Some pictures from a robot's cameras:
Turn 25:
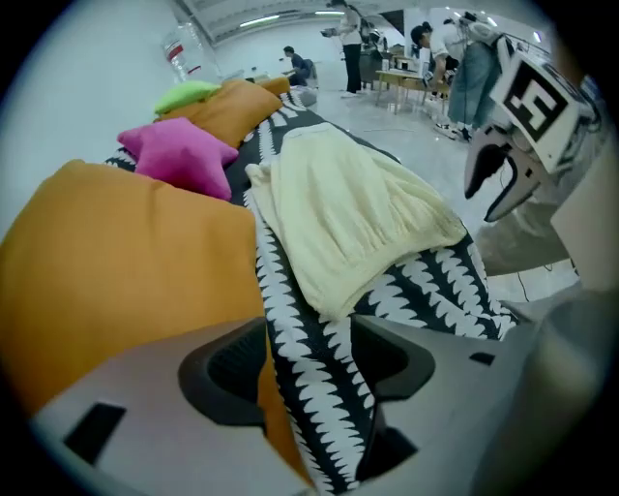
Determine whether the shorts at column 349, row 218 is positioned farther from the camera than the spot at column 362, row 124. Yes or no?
no
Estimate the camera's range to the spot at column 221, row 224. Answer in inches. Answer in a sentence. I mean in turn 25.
The depth is 6.9 inches.
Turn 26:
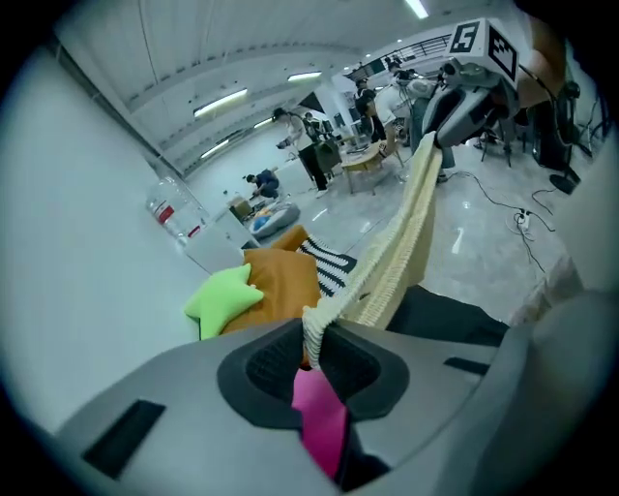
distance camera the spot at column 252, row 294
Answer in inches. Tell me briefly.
18.0 inches.
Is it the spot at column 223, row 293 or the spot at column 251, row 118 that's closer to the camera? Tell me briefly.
The spot at column 223, row 293, I think.
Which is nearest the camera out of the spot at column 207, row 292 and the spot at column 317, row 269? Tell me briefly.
The spot at column 207, row 292, I think.
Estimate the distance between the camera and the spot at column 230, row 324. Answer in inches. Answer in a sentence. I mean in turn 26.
It's about 16.4 inches away.
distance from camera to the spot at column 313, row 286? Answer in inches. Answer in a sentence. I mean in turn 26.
It's roughly 24.1 inches from the lens.
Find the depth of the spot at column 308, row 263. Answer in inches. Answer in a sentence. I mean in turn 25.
That's 7.5 inches.
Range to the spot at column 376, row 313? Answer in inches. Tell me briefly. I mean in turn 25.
Around 6.2 inches.
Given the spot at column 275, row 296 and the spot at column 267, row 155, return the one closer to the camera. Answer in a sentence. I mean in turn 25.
The nearer one is the spot at column 275, row 296.
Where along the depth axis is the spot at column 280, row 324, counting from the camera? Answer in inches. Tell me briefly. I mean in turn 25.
Looks like 6.9 inches.
